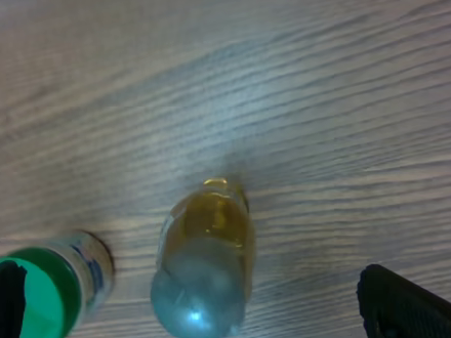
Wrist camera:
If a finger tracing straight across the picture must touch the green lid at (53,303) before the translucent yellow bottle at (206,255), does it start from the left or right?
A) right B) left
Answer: B) left
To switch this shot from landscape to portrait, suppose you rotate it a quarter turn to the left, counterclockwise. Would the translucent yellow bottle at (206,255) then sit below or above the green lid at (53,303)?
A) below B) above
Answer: B) above
